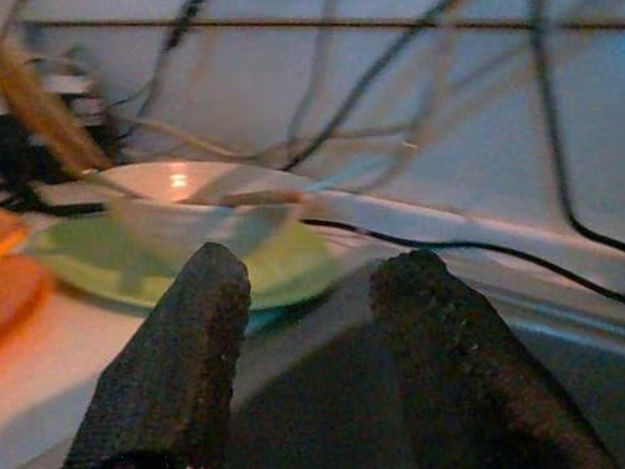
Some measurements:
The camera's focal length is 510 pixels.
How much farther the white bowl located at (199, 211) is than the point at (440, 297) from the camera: 22 cm.
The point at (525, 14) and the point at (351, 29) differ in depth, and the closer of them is the point at (525, 14).
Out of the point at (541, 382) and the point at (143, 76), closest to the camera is the point at (541, 382).
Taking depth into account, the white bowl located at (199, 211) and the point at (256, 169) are 13 cm apart.
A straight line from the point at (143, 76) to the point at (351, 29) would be 29 cm long.
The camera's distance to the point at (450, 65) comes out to 41 cm.
